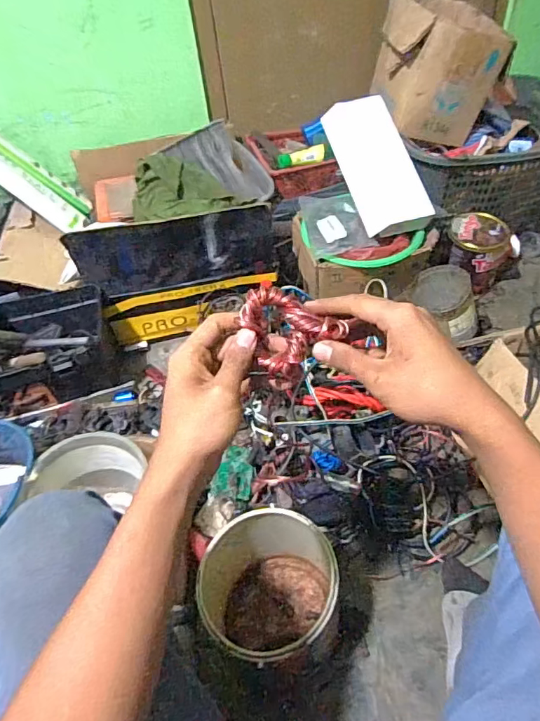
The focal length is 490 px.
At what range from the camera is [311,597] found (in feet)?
2.679

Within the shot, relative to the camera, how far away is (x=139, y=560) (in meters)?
0.357

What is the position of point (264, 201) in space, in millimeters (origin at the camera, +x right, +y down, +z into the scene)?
(-10, -361, 1082)

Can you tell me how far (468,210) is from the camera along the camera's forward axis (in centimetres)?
114.4

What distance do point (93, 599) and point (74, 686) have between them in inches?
1.86

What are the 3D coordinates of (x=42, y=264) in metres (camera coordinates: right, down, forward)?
(-0.497, -0.215, 1.102)

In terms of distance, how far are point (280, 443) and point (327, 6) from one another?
102.3 centimetres

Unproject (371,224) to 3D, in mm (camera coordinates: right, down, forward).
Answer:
(226, -303, 1047)

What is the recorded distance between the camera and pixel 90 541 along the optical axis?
42.7cm

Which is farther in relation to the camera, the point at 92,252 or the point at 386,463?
the point at 92,252

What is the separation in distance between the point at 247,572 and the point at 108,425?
0.397 meters

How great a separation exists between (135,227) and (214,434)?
78.4cm

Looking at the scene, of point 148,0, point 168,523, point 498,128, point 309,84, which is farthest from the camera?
point 309,84

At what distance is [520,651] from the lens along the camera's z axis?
37.9 centimetres

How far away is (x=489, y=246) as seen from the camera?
3.568ft

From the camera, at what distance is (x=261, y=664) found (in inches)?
23.64

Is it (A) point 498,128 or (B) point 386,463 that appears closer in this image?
(B) point 386,463

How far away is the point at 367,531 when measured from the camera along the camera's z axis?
2.773 ft

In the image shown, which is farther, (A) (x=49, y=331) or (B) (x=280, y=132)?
(B) (x=280, y=132)

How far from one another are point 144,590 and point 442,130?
3.573 ft

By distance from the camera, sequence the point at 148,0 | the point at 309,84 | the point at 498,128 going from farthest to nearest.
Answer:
the point at 309,84 → the point at 498,128 → the point at 148,0

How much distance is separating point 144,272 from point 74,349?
0.778 feet

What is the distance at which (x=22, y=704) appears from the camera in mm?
330
